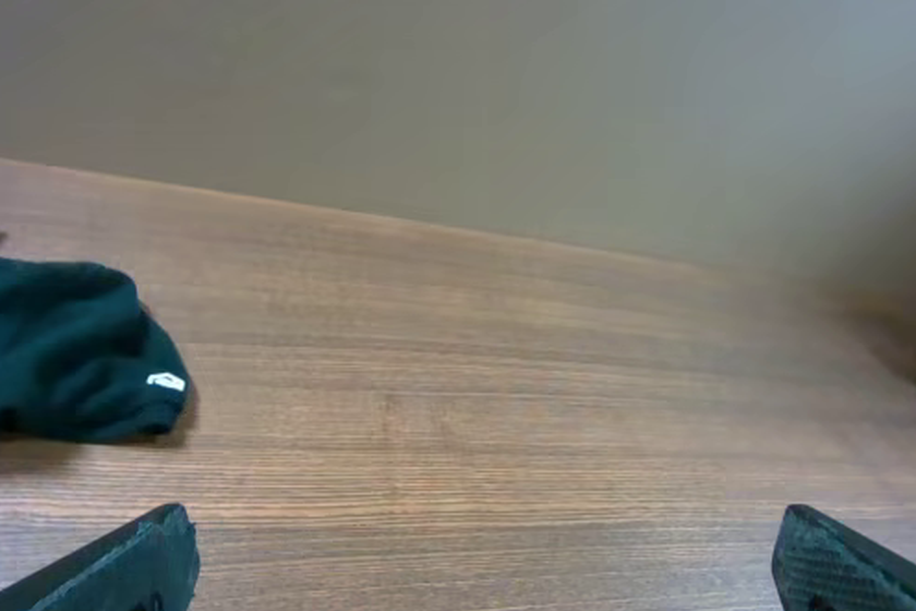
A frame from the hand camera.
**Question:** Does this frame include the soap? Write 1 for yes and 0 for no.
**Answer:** 0

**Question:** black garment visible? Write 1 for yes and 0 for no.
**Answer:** 1

